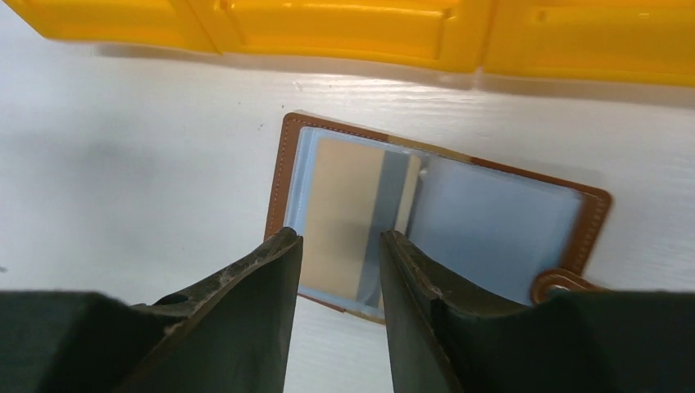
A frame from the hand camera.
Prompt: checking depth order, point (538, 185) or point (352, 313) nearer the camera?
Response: Point (538, 185).

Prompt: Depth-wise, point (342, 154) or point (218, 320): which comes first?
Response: Point (218, 320).

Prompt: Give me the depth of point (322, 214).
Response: 19.5 cm.

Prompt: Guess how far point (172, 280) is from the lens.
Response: 24.5 cm.

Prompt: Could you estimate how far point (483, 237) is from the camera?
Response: 16.8 cm.

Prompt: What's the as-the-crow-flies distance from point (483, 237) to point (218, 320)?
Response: 13.9 cm.

